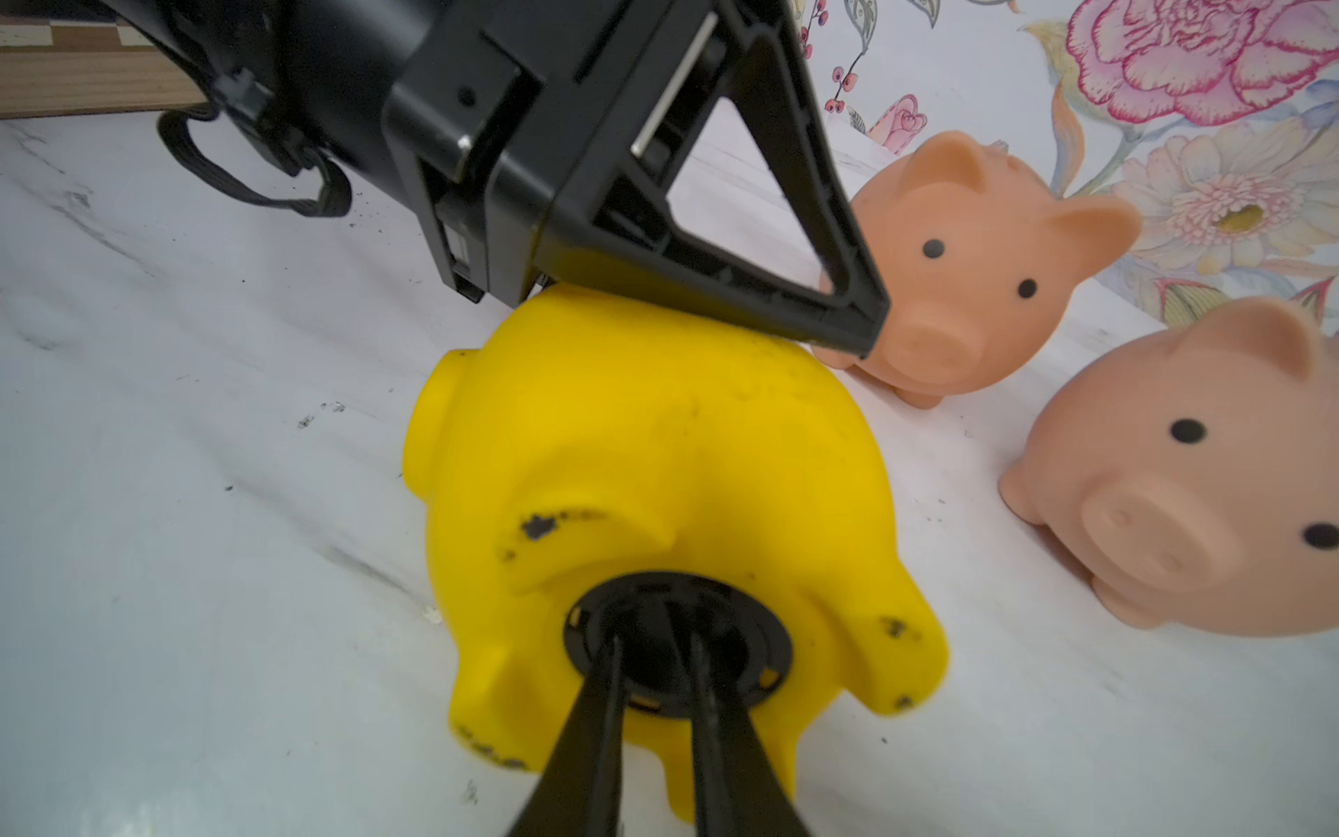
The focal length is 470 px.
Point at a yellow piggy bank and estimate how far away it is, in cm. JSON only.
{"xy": [639, 437], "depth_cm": 7.8}
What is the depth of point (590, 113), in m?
0.07
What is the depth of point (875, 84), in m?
0.51
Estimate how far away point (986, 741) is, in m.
0.15
